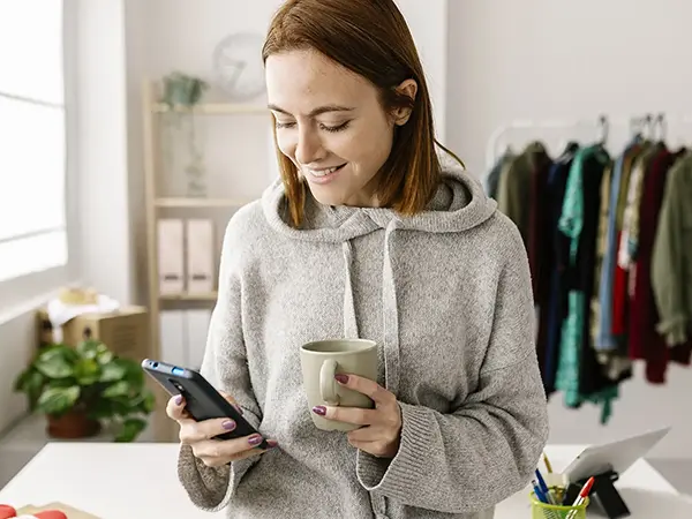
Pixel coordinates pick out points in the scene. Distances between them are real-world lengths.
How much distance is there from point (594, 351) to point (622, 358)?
10 cm

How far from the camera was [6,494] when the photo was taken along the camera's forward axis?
59.7 inches

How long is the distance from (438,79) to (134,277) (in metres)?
1.53

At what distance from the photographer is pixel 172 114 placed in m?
3.88

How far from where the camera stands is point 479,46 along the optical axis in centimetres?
408

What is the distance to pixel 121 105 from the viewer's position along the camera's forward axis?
3.60m

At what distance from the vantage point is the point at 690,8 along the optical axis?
4.01 meters

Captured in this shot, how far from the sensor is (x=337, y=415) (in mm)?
928

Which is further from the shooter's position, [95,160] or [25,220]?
[95,160]

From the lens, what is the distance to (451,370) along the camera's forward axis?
1.07m

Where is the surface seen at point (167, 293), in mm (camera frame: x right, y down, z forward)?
(-745, 142, 3784)

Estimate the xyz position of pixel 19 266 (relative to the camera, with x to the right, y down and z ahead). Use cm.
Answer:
(-109, 2, 300)

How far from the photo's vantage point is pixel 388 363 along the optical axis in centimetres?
106

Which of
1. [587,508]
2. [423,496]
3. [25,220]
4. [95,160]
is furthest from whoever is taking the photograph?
[95,160]

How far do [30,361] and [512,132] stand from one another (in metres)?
2.29

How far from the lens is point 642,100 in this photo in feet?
13.3

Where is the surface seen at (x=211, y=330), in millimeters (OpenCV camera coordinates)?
(-175, 92, 1179)

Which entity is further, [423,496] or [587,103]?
[587,103]

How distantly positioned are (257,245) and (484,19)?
127 inches

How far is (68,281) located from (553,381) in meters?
1.88

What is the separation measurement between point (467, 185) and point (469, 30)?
3.11 meters

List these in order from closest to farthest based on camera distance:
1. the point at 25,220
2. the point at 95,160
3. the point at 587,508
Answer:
the point at 587,508 → the point at 25,220 → the point at 95,160

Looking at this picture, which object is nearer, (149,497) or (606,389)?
(149,497)
